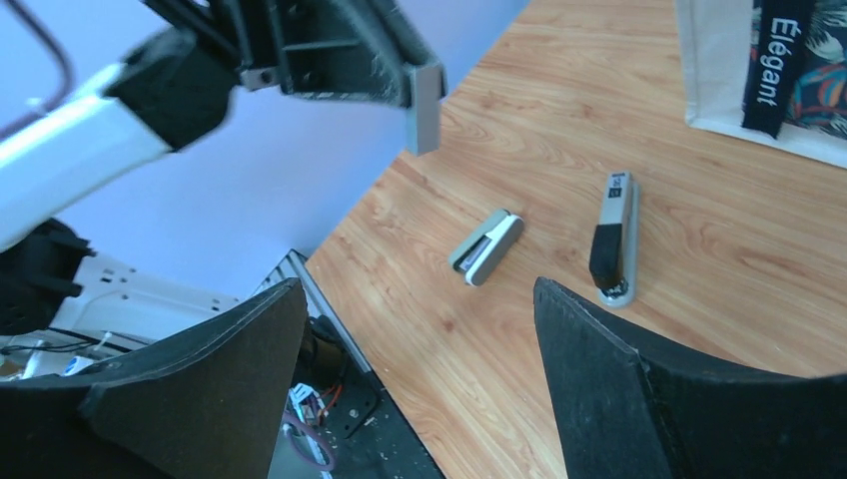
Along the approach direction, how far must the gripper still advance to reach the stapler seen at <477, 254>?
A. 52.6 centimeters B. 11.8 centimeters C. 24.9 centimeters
C
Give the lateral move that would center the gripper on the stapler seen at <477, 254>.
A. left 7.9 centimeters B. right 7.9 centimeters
B
